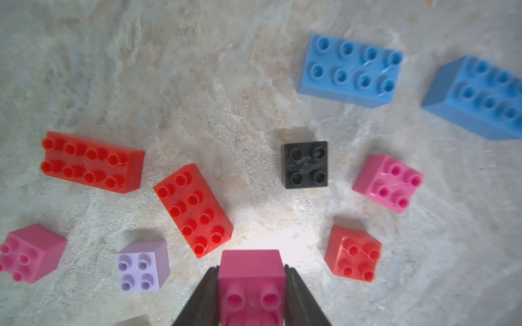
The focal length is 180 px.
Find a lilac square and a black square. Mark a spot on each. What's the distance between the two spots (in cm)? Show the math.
Lilac square: at (143, 265), depth ≈ 14.0 cm
Black square: at (306, 164), depth ≈ 12.8 cm
Offset across the image ≈ 14.1 cm
Depth offset = 14.0 - 12.8 = 1.2 cm
Distance = √(offset across the image² + depth offset²) = √(14.1² + 1.2²) = 14.2 cm
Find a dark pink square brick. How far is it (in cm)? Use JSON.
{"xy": [251, 271], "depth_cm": 8.0}
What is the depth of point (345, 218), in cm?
14.9
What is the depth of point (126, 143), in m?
0.14
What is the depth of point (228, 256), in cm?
8.8
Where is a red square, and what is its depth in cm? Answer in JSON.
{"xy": [353, 254], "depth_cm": 13.4}
